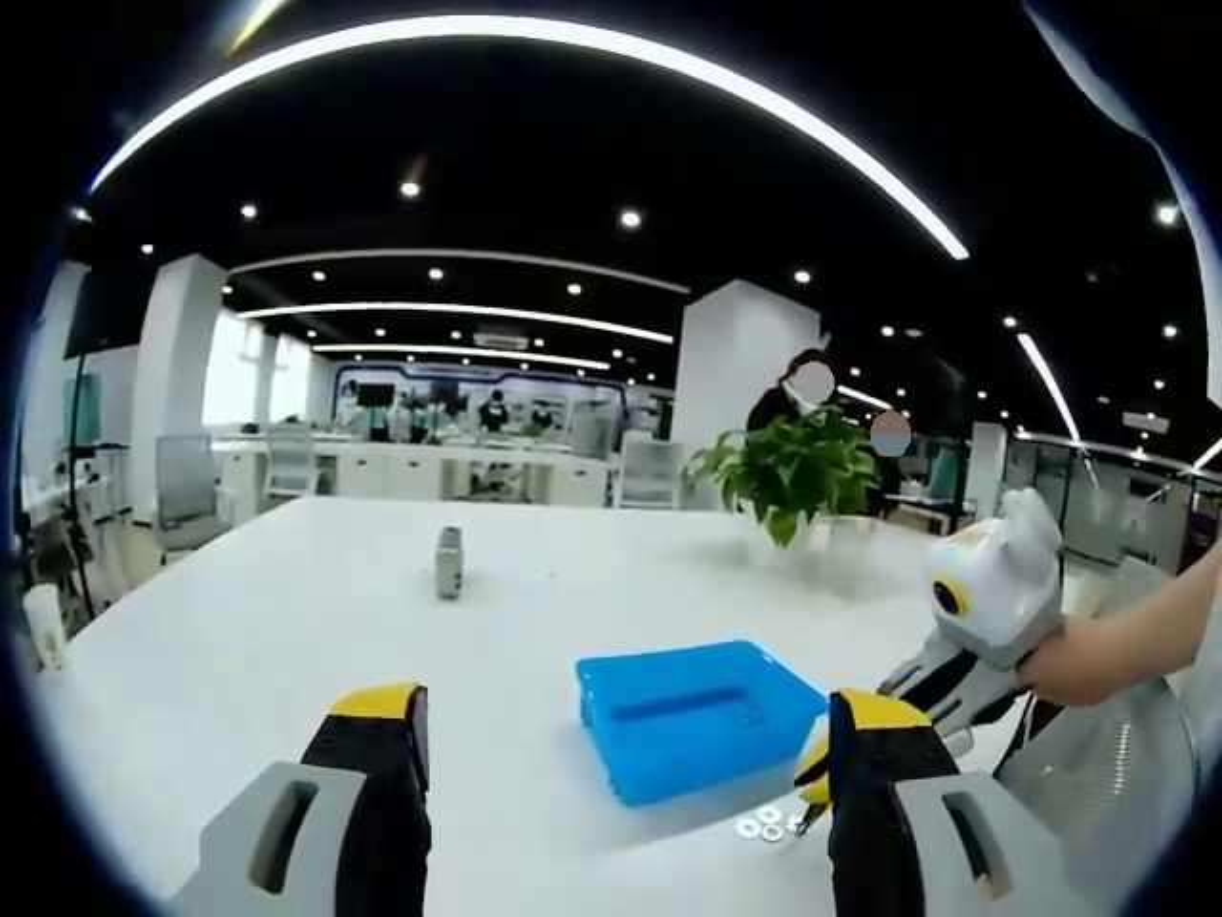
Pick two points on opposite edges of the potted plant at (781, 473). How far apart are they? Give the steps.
Actual size ~ 20.5 cm
Opposite edges: (762, 430), (807, 530)
Size in the image = sqrt((807 - 762)**2 + (530 - 430)**2) = 110 px
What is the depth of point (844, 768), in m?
0.077
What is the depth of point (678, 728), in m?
0.288
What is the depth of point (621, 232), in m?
2.780
